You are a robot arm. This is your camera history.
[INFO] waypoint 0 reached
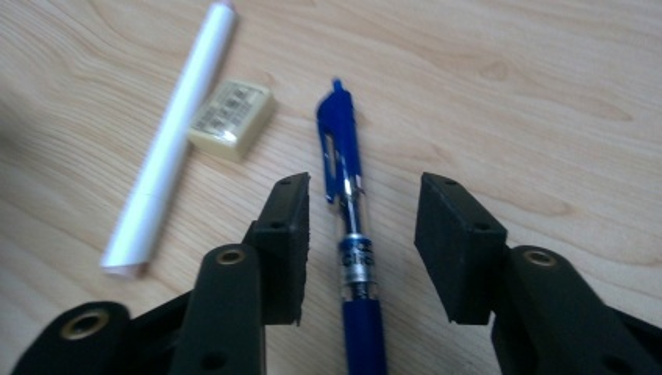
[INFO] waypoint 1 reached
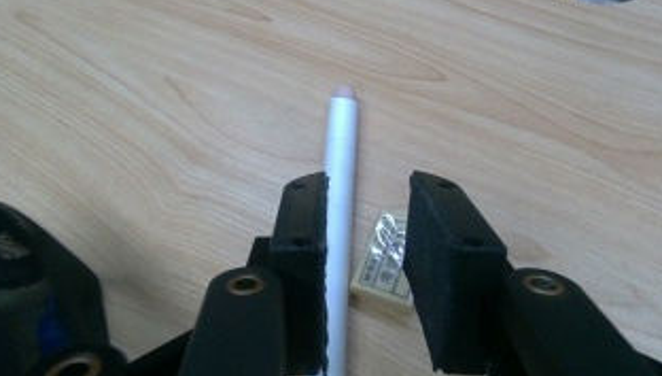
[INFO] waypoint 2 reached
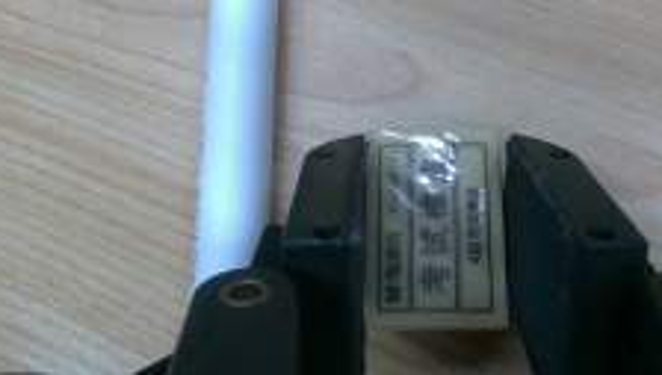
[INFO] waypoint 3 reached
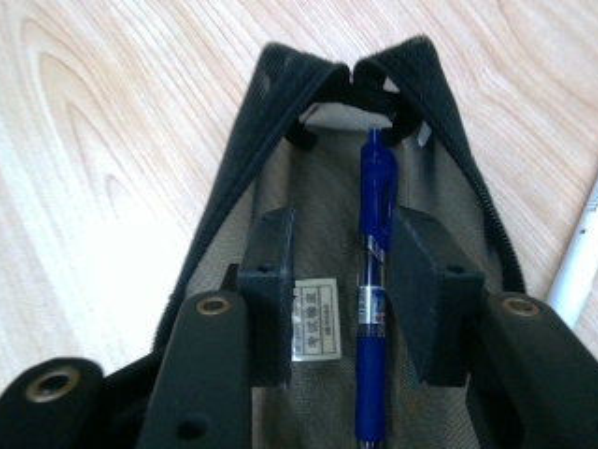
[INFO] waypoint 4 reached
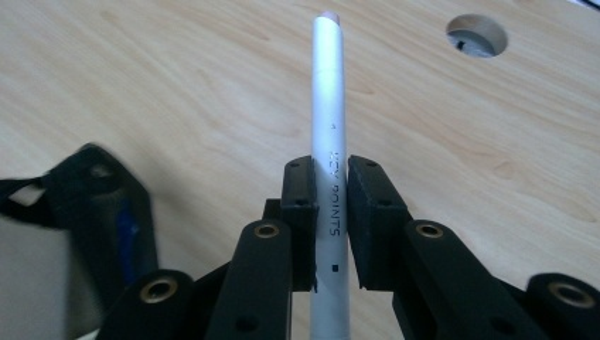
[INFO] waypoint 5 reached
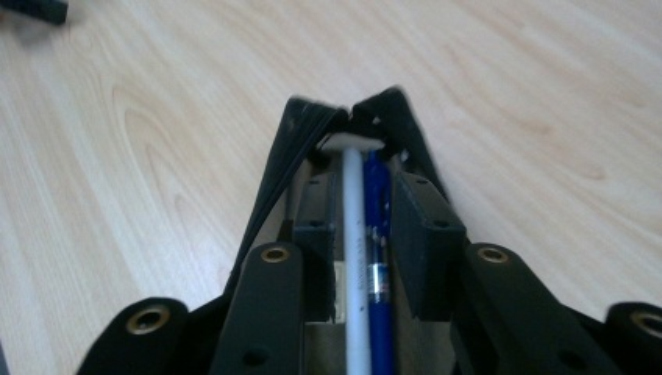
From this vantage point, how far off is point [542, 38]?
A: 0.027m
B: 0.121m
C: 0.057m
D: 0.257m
D
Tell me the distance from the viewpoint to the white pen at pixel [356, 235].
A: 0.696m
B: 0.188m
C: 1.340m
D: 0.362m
B
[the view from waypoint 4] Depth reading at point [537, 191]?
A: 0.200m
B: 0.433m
A
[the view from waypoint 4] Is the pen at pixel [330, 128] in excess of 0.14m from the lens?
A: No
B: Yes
A
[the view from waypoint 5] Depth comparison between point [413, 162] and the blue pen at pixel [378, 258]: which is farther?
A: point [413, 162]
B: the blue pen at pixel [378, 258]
B
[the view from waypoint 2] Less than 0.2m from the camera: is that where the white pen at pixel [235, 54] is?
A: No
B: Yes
B
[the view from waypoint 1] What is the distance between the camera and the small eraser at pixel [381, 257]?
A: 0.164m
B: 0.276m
A
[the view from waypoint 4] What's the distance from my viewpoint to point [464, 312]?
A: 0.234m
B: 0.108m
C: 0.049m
C
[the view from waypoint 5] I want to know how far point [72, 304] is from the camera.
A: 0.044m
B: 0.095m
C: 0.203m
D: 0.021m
C
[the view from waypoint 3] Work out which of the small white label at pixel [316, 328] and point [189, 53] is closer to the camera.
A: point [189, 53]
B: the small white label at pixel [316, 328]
B
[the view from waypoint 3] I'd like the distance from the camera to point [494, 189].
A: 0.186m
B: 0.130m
A
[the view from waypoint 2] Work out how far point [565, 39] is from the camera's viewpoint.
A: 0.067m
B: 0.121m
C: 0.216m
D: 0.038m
B
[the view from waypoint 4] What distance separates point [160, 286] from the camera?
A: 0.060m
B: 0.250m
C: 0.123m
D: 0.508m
A
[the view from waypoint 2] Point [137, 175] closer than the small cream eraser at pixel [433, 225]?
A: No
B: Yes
A
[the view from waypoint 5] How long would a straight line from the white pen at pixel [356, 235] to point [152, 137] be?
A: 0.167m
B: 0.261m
A
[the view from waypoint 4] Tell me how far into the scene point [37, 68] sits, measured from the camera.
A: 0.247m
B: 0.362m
A
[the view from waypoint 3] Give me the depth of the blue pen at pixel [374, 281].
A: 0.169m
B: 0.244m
A
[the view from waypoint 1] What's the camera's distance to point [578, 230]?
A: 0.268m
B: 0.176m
B
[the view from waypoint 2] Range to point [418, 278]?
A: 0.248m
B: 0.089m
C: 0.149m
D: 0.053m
B
